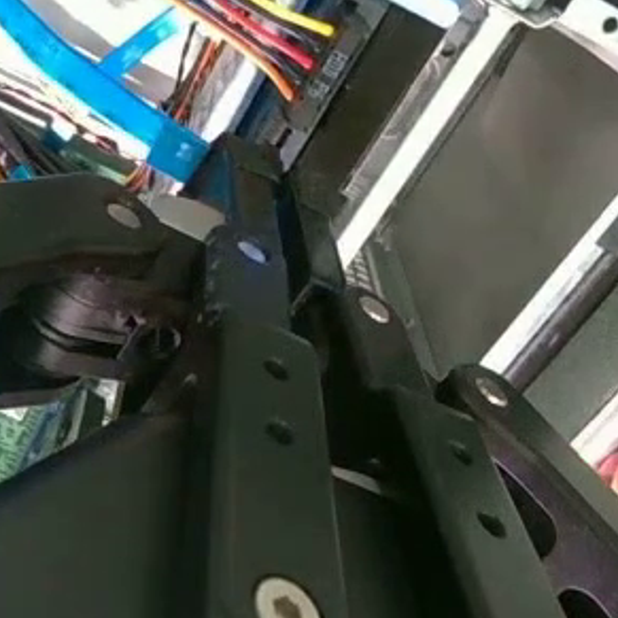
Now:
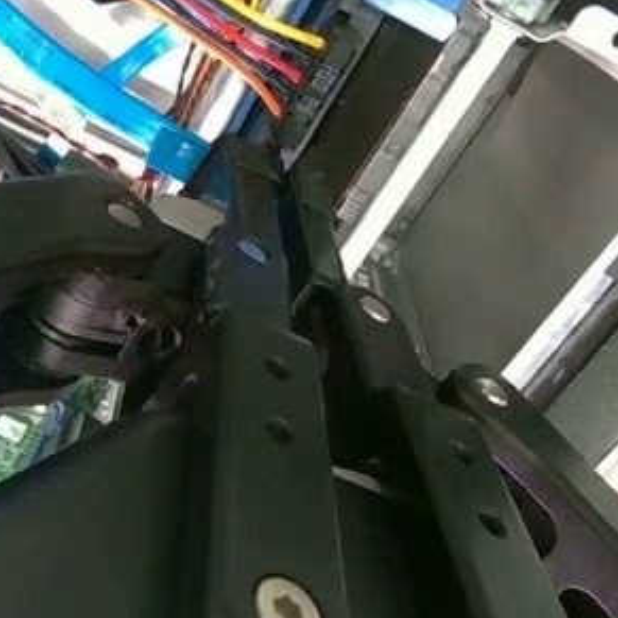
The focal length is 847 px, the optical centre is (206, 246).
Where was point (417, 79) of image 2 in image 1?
[419, 64]
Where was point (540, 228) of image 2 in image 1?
[530, 203]
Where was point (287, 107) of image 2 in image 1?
[299, 91]
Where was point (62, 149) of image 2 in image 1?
[66, 133]
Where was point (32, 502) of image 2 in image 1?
on the gripper
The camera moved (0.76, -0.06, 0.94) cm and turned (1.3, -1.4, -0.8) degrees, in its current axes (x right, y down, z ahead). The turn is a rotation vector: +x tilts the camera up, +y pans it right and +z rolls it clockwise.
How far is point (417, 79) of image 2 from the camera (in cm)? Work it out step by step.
Match in image 1: (419, 64)
Lens distortion: small
Corrected for the turn = (419, 64) rotated by (-1.3, 1.4, 0.8) degrees = (443, 86)
Disparity in x = 443 - 417 = 26 px
Pixels from centre = 443 - 206 = 237 px
Depth = (focal length · move right - pixels from centre · move ahead) / disparity = (847 · 0.76 - 237 · 0.94) / 26 = (643.72 - 222.78) / 26 = 420.94 / 26 = 16.2 cm
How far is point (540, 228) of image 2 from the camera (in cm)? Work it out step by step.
Match in image 1: (530, 203)
Lens distortion: small
Corrected for the turn = (530, 203) rotated by (-1.3, 1.4, 0.8) degrees = (554, 227)
Disparity in x = 554 - 540 = 14 px
Pixels from centre = 554 - 206 = 348 px
Depth = (focal length · move right - pixels from centre · move ahead) / disparity = (847 · 0.76 - 348 · 0.94) / 14 = (643.72 - 327.12) / 14 = 316.6 / 14 = 22.6 cm
